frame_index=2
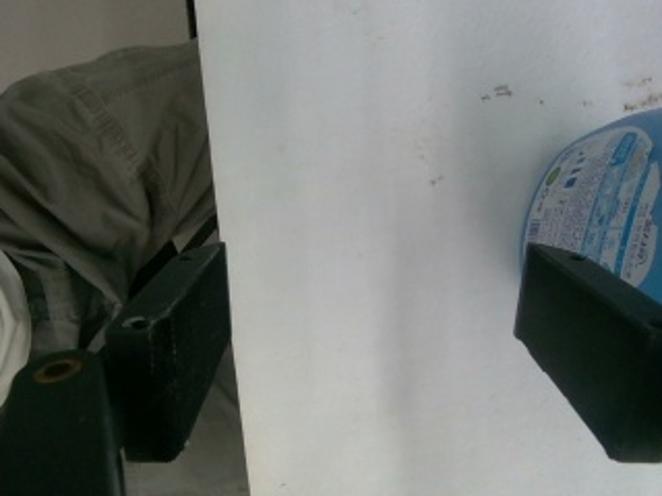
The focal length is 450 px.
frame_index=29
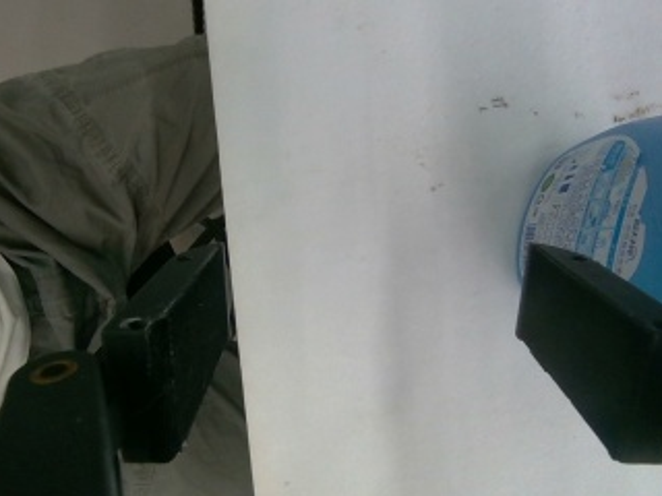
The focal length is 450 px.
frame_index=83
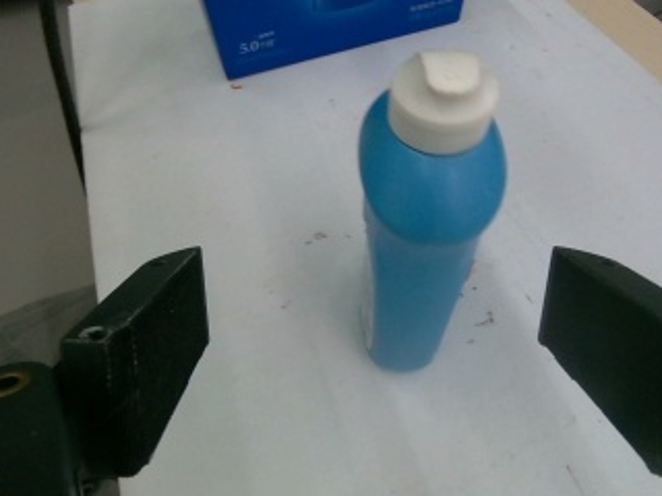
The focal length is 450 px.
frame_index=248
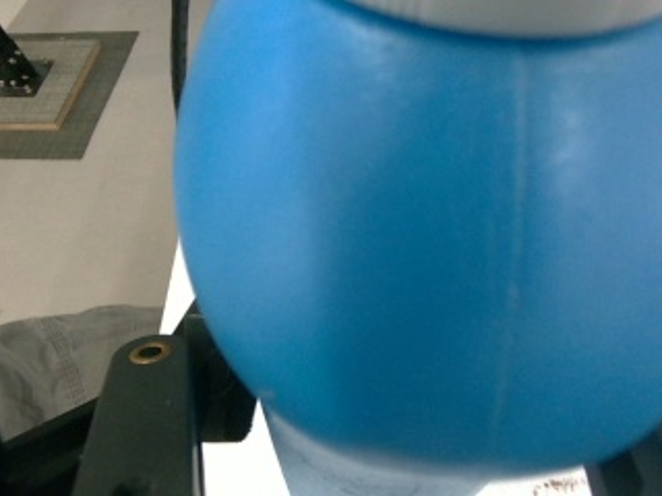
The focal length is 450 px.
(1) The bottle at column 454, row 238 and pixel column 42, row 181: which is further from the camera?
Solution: pixel column 42, row 181
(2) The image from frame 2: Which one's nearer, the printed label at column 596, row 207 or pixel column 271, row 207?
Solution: the printed label at column 596, row 207
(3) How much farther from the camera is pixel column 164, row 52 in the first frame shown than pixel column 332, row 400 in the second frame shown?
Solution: 137 mm
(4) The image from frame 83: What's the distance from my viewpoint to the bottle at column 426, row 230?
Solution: 148 mm
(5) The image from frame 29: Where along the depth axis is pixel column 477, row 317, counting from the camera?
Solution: 245 mm
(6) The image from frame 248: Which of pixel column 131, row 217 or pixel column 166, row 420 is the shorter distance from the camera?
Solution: pixel column 166, row 420
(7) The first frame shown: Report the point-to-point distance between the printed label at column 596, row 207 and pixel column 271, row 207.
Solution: 158 mm
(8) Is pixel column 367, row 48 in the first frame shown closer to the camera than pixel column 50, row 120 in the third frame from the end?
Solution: yep
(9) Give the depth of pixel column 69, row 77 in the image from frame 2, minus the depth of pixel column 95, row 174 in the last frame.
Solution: -875 mm
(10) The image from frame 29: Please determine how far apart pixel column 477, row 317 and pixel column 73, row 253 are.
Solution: 326 mm
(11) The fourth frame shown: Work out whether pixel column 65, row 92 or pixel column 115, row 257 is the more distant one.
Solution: pixel column 65, row 92
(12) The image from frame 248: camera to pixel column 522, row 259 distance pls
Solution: 48 mm
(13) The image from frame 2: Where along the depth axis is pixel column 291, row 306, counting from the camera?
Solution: 252 mm
